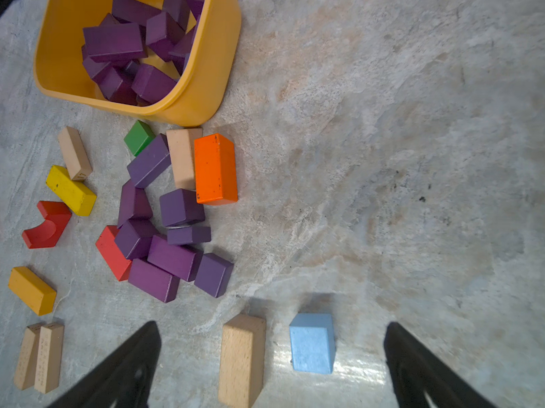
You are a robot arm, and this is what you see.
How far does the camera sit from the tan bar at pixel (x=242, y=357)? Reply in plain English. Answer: Its depth is about 20.3 cm.
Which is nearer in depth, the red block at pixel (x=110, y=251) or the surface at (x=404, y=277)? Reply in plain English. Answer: the surface at (x=404, y=277)
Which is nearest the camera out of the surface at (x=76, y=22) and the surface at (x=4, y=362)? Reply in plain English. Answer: The surface at (x=76, y=22) is in front.
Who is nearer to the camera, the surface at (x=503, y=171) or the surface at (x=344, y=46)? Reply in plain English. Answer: Going with the surface at (x=503, y=171).
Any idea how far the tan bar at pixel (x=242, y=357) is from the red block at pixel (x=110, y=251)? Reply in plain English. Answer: Around 20.7 cm, point to point.
